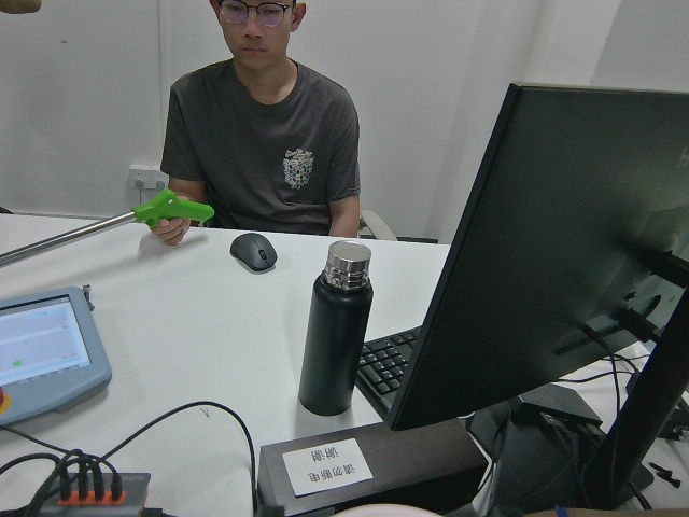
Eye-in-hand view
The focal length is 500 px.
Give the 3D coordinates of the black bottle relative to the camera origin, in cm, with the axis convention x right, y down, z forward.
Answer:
(-0.2, 3.9, 55.3)
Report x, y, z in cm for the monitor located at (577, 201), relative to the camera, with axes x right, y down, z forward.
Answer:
(17.5, -4.1, 37.4)
